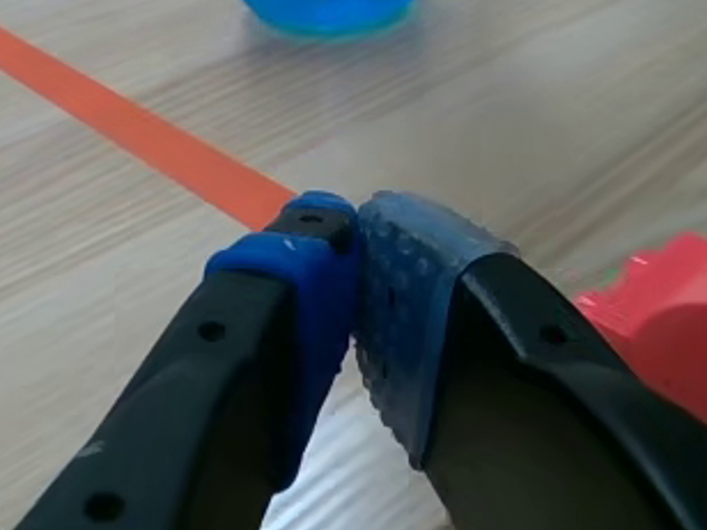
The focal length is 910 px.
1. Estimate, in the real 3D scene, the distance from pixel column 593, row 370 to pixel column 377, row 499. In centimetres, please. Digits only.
9.2
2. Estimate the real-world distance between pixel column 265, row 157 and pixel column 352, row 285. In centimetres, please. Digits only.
15.8
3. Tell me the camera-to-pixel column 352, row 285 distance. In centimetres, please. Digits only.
12.2
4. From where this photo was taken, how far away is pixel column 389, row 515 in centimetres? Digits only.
16.7
